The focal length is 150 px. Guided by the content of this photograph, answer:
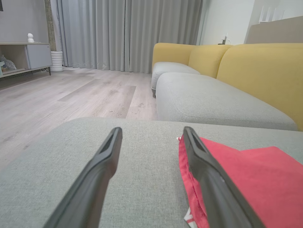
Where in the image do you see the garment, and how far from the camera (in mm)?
(266, 184), 185 mm

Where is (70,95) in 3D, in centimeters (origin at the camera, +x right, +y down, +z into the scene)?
(-90.2, -20.2, 170.8)

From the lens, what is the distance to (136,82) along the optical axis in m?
2.619

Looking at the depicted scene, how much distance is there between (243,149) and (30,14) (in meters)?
3.402

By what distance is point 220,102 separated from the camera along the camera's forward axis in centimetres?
69.6

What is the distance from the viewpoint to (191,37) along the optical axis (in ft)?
11.145

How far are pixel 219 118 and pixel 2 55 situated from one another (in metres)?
2.587

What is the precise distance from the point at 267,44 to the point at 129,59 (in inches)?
114.67

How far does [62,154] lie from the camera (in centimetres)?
28.0

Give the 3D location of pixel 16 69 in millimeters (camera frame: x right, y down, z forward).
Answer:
(-1784, -589, 1995)

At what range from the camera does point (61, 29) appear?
324.4cm

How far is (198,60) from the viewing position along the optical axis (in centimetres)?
213.7

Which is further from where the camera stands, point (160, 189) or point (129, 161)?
point (129, 161)

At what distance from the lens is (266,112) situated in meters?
0.654

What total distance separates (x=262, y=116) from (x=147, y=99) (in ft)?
4.265

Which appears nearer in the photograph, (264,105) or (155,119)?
(264,105)

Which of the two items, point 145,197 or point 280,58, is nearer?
point 145,197

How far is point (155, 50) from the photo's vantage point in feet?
9.422
